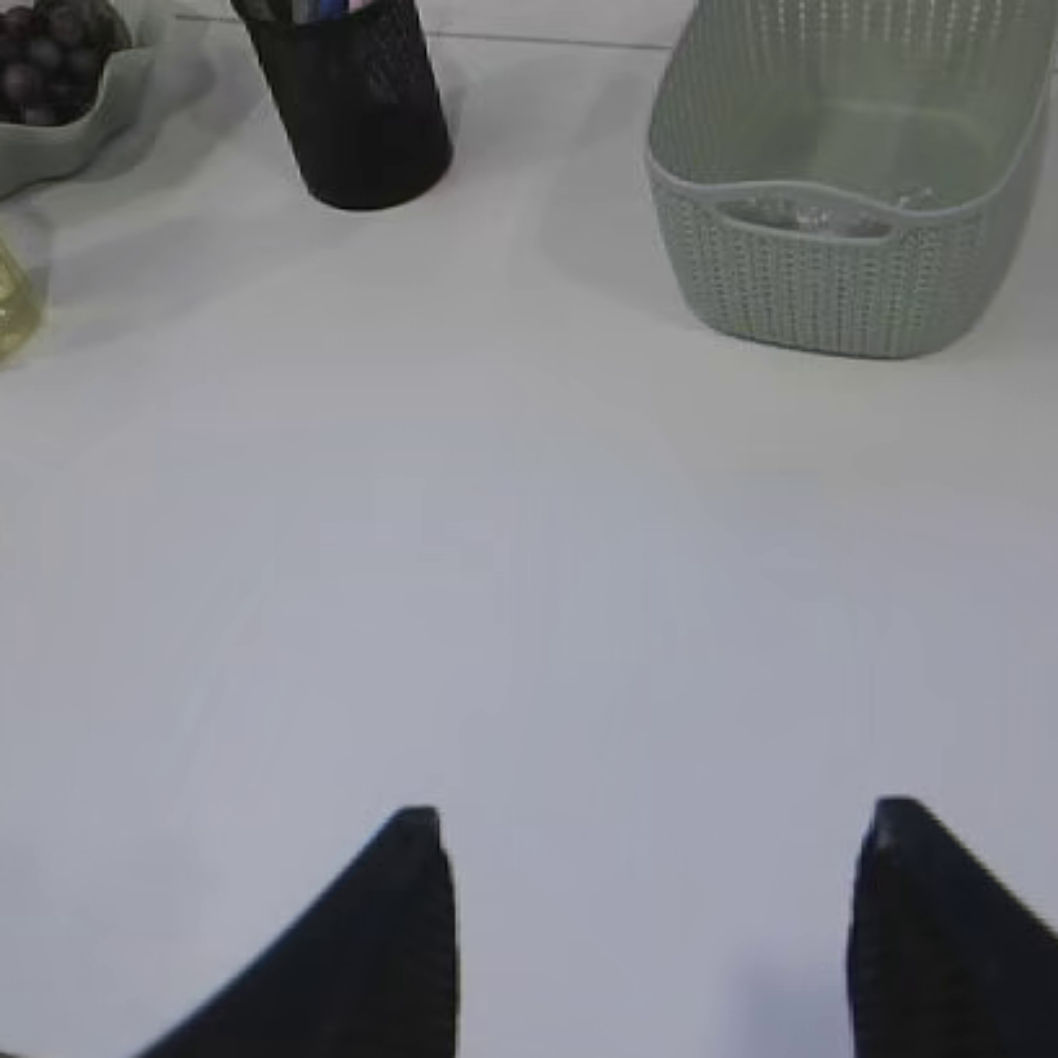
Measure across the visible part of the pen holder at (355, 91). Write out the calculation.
Actual size: about 7.4 cm
Opposite edges: (281, 112), (431, 71)
Size in the image = sqrt((431 - 281)^2 + (112 - 71)^2) = 156 px
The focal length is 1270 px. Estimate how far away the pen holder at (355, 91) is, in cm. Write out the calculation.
Distance = focal length * actual size / size in the image = 1270 * 7.4 / 156 = 60.2 cm
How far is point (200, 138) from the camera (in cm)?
69.4
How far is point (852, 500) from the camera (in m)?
0.515
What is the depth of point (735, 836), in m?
0.437
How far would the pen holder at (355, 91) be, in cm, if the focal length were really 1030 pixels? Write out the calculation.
Distance = focal length * actual size / size in the image = 1030 * 7.4 / 156 = 48.9 cm
